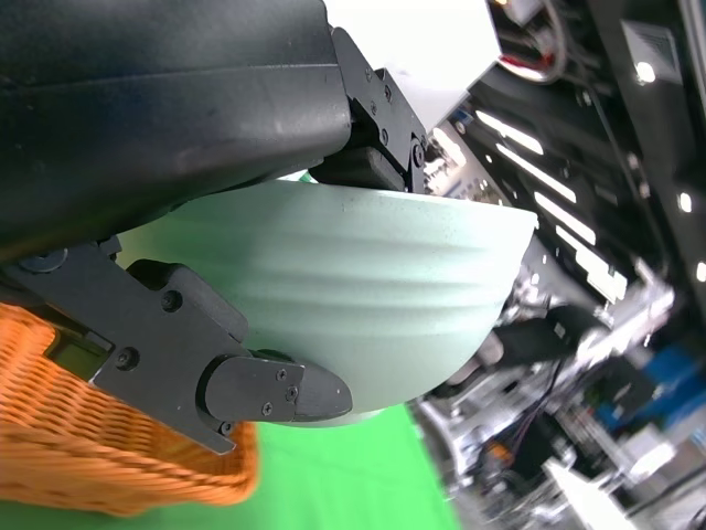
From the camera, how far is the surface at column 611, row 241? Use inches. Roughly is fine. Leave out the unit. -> 203
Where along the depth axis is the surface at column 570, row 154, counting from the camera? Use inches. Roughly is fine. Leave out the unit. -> 198
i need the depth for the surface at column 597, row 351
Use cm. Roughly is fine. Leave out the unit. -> 215
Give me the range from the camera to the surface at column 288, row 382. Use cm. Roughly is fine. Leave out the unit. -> 13
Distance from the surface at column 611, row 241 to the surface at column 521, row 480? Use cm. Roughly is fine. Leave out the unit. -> 358
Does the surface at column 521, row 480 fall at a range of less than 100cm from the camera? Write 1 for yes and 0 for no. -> 0
